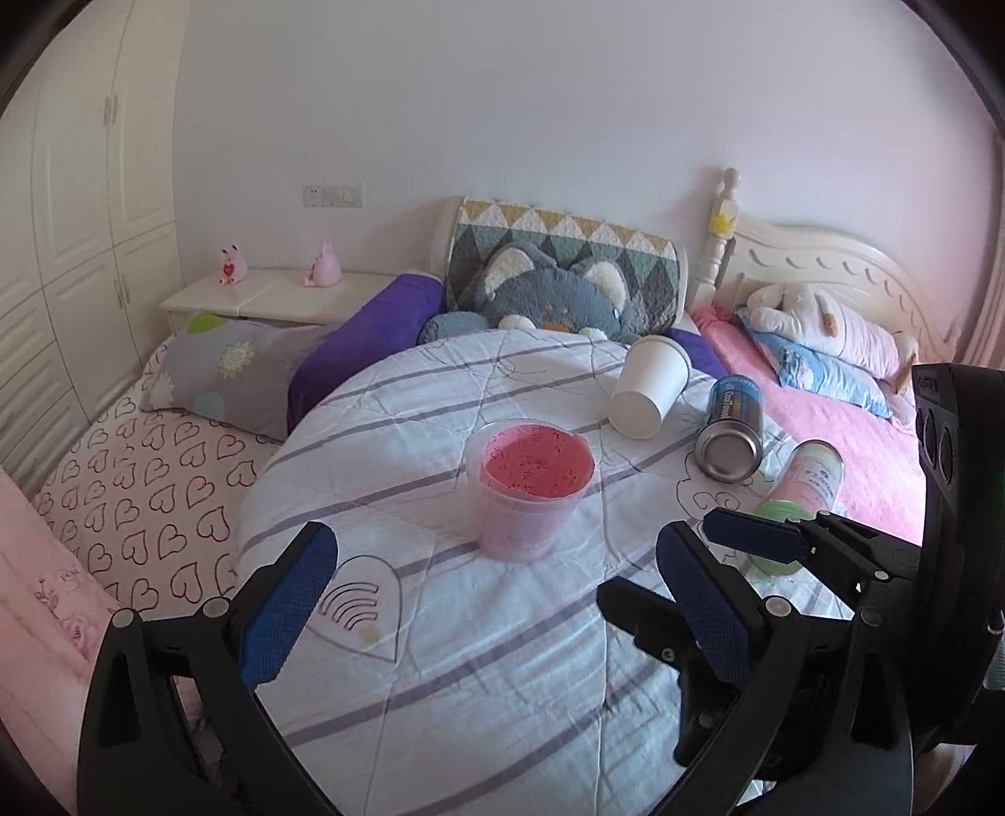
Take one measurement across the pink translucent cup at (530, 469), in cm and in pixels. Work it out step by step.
Real span ≈ 8.2 cm
Endpoints: (524, 420), (541, 555)
Span in pixels = √((541 − 524)² + (555 − 420)²) = 136 px
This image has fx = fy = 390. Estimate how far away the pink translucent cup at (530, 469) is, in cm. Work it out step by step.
Depth = focal length × real span ÷ span in pixels = 390 × 8.2 ÷ 136 = 23.5 cm
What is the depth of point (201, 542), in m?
0.590
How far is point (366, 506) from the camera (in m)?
0.241
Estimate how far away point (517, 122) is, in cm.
94.0
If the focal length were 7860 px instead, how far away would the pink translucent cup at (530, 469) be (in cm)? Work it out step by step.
Depth = focal length × real span ÷ span in pixels = 7860 × 8.2 ÷ 136 = 473.9 cm
